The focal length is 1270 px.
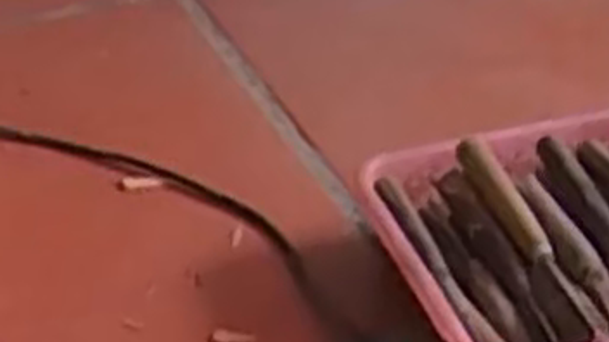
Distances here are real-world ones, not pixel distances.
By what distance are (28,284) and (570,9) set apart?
0.68 metres

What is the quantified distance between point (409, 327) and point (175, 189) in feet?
0.76

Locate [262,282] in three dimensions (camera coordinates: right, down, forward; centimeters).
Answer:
(-3.3, 8.6, 97.9)

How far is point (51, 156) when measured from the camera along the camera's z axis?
1051mm

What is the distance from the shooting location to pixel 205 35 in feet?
3.82

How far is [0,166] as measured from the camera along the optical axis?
1042 millimetres

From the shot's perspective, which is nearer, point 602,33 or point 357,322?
point 357,322

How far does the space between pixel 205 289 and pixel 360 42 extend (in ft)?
1.50

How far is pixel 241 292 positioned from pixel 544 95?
0.51 metres

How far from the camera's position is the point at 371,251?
964 mm

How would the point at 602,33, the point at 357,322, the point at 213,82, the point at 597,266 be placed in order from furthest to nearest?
the point at 602,33 > the point at 213,82 > the point at 357,322 > the point at 597,266

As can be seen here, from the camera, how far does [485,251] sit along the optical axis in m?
0.93

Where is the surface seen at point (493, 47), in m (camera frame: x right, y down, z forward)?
(0.201, -0.131, 1.352)

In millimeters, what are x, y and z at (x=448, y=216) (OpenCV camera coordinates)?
(109, 35, 963)

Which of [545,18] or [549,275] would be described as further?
[545,18]

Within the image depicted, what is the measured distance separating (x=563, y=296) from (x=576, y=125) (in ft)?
0.61

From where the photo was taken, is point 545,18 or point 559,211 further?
point 545,18

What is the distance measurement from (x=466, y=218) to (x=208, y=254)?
0.20m

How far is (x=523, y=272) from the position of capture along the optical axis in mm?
886

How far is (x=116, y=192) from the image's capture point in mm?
1025

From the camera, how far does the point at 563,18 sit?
4.410 ft

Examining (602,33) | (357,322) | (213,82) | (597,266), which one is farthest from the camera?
(602,33)

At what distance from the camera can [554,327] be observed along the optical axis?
2.804ft
